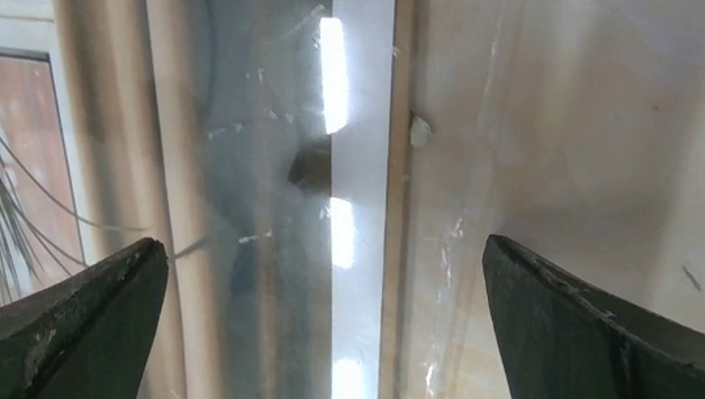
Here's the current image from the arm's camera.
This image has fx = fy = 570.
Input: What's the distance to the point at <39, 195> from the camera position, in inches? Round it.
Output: It's roughly 9 in from the lens.
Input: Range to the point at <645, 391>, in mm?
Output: The depth is 76 mm.
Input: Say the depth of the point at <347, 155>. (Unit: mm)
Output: Maybe 157 mm.
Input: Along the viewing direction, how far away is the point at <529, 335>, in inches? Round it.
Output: Estimated at 5 in.
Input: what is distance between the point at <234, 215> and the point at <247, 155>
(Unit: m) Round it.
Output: Around 0.02 m, point to point.
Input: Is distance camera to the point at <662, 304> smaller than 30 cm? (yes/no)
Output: yes
